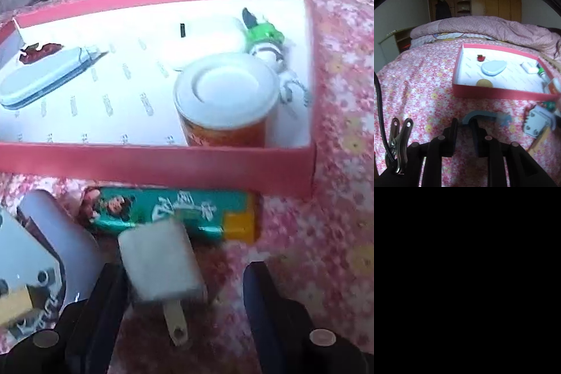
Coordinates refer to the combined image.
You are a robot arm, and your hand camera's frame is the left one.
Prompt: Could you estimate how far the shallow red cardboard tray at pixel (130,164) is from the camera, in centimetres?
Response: 15.1 cm from the camera.

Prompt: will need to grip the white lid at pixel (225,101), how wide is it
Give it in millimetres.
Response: I'd say 40 mm.

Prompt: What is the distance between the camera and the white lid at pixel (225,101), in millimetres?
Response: It's 127 mm away.

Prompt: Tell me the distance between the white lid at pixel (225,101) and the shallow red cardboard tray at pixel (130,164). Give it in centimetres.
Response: The distance is about 5.1 cm.

